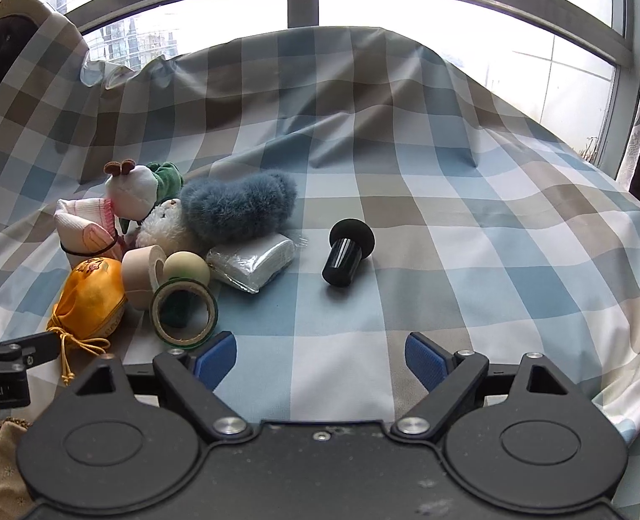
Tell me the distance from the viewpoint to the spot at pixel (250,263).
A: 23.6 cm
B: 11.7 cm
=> A
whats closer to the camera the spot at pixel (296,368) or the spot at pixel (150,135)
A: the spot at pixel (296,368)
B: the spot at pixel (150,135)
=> A
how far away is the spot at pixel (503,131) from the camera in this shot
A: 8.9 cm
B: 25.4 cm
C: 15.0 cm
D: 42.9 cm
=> D
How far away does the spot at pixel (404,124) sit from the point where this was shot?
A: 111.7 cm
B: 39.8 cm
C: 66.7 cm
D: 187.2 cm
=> B
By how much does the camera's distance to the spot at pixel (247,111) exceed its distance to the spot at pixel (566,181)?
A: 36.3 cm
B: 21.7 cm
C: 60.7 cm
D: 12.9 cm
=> D
